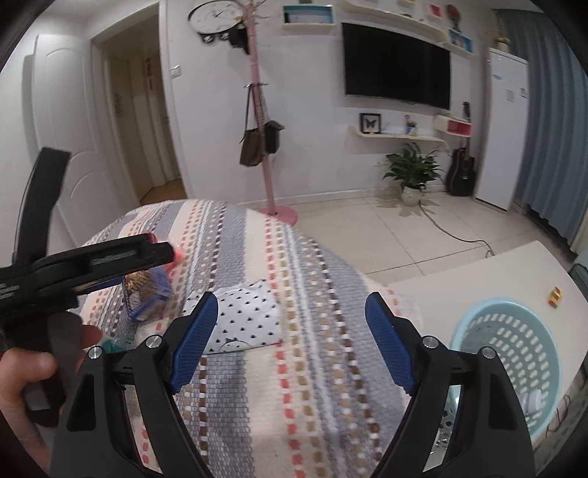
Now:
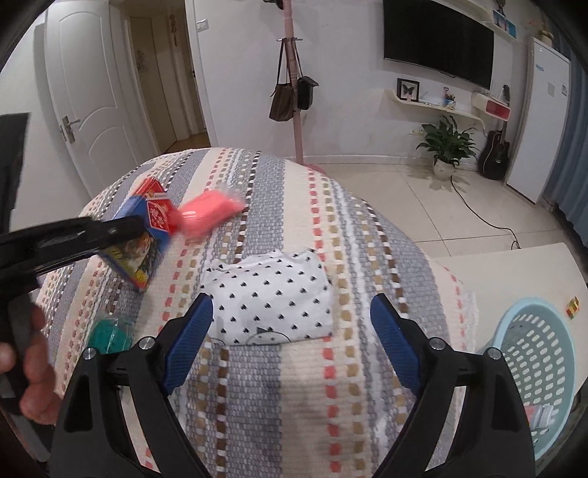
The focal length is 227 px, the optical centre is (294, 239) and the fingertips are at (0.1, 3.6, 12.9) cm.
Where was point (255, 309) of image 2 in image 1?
[224, 324]
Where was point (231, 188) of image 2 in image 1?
[204, 236]
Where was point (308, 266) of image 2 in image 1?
[260, 291]
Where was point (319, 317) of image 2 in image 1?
[270, 327]
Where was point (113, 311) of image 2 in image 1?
[113, 336]
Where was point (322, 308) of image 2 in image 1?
[272, 321]
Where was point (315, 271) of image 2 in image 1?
[266, 295]
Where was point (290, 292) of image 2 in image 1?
[247, 311]
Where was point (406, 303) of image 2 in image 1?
[342, 314]
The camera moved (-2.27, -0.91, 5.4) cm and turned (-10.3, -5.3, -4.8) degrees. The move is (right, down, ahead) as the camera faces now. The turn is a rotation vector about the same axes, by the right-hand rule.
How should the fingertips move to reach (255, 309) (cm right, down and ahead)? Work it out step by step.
Same point in image 1: (224, 324)
Lens distortion: too large to triangulate
Depth by eye ≈ 13.8 cm
Right of the camera ≈ -2.4 cm
Down from the camera ≈ 4.5 cm
Offset = (right, down, depth) − fingertips = (-2.4, 4.5, 13.8) − (0.1, 3.6, 12.9) = (-2.5, 0.9, 0.9) cm
Would the fingertips close on that exact spot? maybe
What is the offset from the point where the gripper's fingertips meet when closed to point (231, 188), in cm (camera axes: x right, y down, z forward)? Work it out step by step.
Same point in image 1: (204, 236)
Lens distortion: small
Without the rotation = (204, 236) rotated by (10.3, 5.3, 4.8) degrees = (228, 189)
Disparity in x = 228 − 231 = -3 px, too small to triangulate
Depth by eye ≈ 24.6 cm
Right of the camera ≈ -7.1 cm
Down from the camera ≈ -5.7 cm
Offset = (right, down, depth) − fingertips = (-7.1, -5.7, 24.6) − (0.1, 3.6, 12.9) = (-7.2, -9.3, 11.7) cm
Would the fingertips close on that exact spot? no
